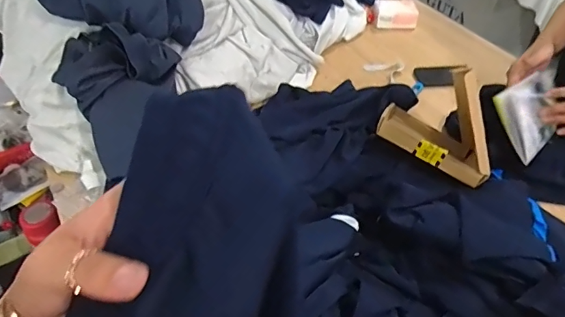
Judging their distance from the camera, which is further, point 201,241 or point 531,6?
point 531,6

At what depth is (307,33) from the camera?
112.7cm

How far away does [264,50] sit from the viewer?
1040 millimetres

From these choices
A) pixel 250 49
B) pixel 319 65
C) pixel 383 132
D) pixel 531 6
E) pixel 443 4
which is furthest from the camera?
pixel 443 4

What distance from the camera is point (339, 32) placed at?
1.201m

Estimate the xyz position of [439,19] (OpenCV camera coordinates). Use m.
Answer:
(0.460, -0.411, 1.288)

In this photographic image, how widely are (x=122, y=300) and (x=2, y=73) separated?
106.3 centimetres

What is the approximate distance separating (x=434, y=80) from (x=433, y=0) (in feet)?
4.700

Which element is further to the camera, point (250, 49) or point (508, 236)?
point (250, 49)

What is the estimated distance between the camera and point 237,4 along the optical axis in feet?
3.379

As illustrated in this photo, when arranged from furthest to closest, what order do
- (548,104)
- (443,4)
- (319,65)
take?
(443,4), (319,65), (548,104)

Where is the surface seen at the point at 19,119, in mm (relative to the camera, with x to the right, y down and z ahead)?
(-741, -109, 1233)

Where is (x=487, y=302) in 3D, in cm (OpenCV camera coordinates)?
(26.6, 18.7, 56.8)

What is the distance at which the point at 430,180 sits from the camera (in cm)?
72.4

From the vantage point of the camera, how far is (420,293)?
619mm

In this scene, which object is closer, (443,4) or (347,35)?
(347,35)

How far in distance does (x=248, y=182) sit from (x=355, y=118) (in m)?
0.717

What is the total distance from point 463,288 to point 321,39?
75.1cm

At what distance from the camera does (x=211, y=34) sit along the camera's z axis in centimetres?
101.0

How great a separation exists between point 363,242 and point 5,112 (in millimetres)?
1078

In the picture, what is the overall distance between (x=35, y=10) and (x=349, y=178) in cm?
79.6

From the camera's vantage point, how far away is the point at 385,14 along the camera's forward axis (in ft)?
4.132

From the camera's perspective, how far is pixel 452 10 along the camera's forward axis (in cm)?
229.3
